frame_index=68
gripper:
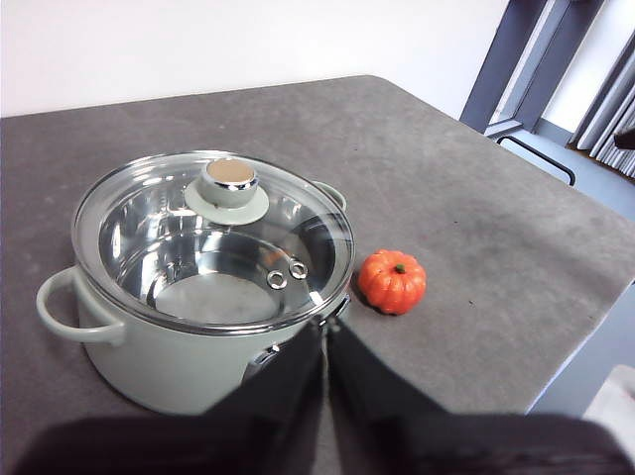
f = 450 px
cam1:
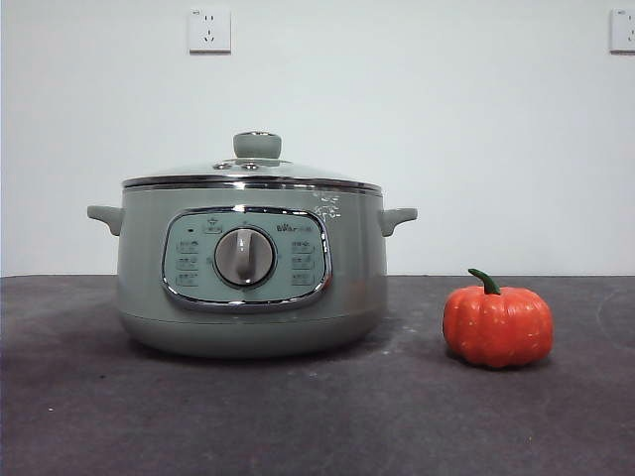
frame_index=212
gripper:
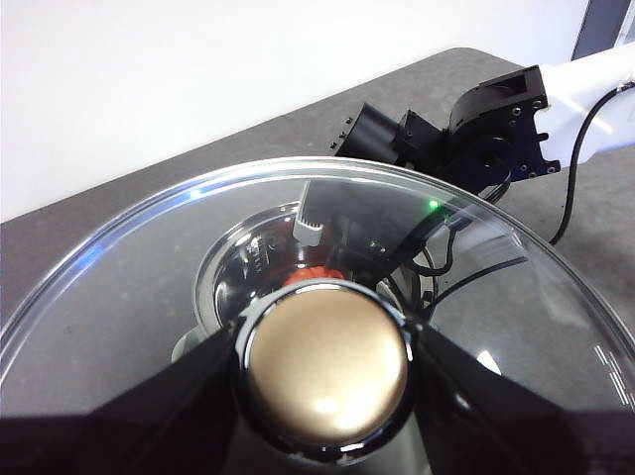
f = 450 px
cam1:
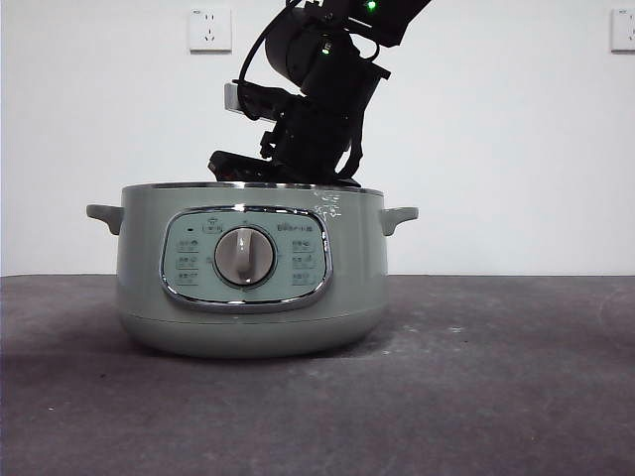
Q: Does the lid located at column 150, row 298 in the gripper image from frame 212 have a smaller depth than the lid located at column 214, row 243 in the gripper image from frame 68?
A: Yep
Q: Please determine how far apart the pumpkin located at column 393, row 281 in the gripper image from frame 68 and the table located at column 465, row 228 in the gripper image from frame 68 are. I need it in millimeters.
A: 257 mm
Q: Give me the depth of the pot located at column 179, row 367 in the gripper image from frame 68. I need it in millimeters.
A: 339 mm
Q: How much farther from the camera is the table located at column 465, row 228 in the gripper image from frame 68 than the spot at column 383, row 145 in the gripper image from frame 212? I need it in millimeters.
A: 360 mm
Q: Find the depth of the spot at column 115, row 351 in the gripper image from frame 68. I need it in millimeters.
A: 355 mm
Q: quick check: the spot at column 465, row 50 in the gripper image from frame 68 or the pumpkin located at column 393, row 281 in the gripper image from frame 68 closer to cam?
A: The pumpkin located at column 393, row 281 in the gripper image from frame 68
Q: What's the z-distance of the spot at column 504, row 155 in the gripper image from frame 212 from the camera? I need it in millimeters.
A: 360 mm
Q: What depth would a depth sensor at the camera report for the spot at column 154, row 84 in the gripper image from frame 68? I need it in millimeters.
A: 855 mm
